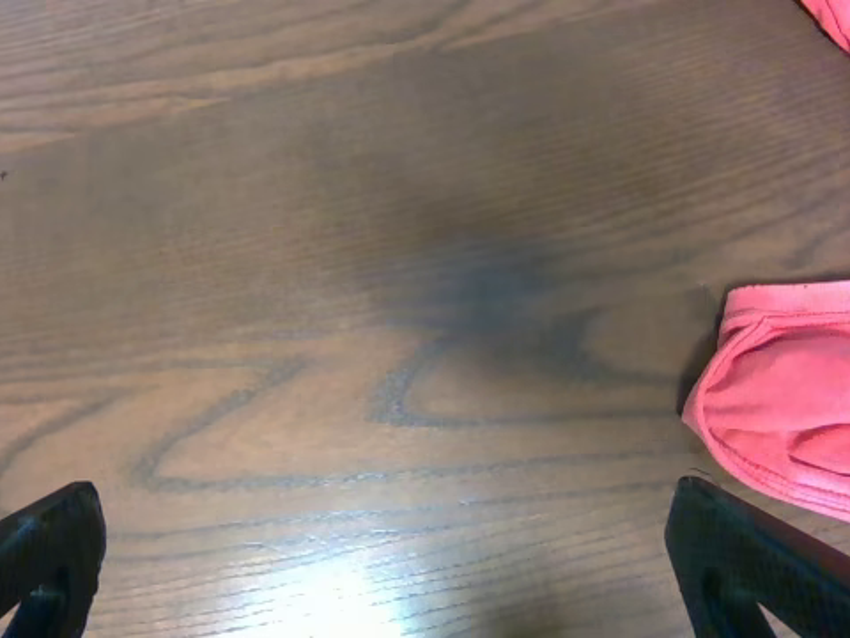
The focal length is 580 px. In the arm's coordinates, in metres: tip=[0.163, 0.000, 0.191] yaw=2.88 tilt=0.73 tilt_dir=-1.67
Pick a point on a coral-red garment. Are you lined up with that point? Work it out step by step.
Coral-red garment: pixel (820, 399)
Where the gripper would land, going straight down: (439, 502)
Offset right in the image ≈ 0.170 m
Offset up in the image ≈ 0.045 m
Image right, in the arm's axes = (cos(yaw), sin(yaw)) = (cos(2.88), sin(2.88)) = (-0.966, 0.259)
Image up, in the arm's axes = (-sin(yaw), cos(yaw)) = (-0.259, -0.966)
Move = offset right × image right + offset up × image up = 0.170 × (-0.966, 0.259) + 0.045 × (-0.259, -0.966) = (-0.176, 0.001) m
New position = tip + move = (0.163, 0.000) + (-0.176, 0.001) = (-0.013, 0.001) m
Distance to move = √((-0.176)² + 0.001²) = 0.176 m
Lined up (within 0.02 m)? 0.176 ≥ 0.02, so no
